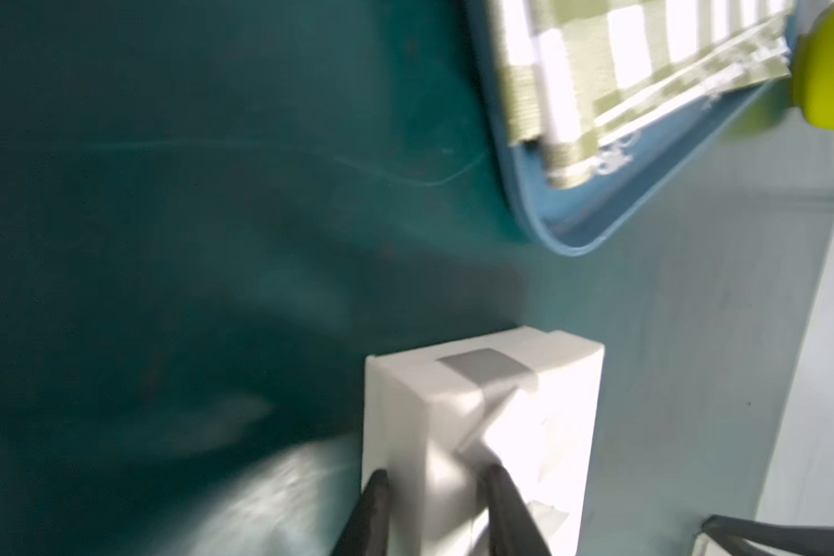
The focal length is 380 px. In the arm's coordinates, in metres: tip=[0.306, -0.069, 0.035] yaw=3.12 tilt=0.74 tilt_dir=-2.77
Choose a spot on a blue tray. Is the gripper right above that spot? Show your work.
Blue tray: at (582, 227)
Spot straight below the gripper: (437, 494)
Offset right in the image ≈ 0.087 m
Offset up in the image ≈ 0.057 m
Image right, in the arm's axes = (cos(yaw), sin(yaw)) = (cos(3.12), sin(3.12)) = (-1.000, 0.022)
Image up, in the arm's axes = (-sin(yaw), cos(yaw)) = (-0.022, -1.000)
Move = offset right * image right + offset up * image up = 0.087 * (-1.000, 0.022) + 0.057 * (-0.022, -1.000) = (-0.088, -0.055) m
New position = tip + move = (0.306, -0.069) + (-0.088, -0.055) = (0.218, -0.124) m
Length of the move = sqrt((-0.088)^2 + (-0.055)^2) = 0.104 m
Lined up (within 0.02 m)? 0.104 >= 0.02, so no
